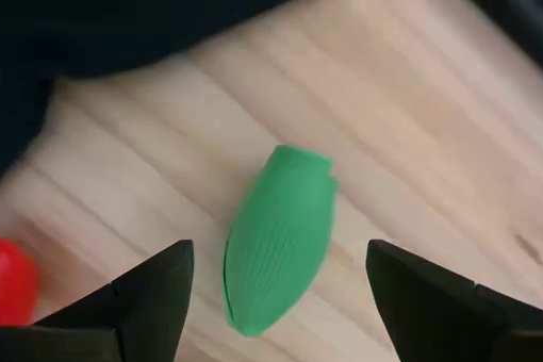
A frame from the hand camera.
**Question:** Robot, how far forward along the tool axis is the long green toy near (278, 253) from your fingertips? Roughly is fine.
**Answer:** 0.03m ahead.

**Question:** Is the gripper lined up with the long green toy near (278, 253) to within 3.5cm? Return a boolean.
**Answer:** true

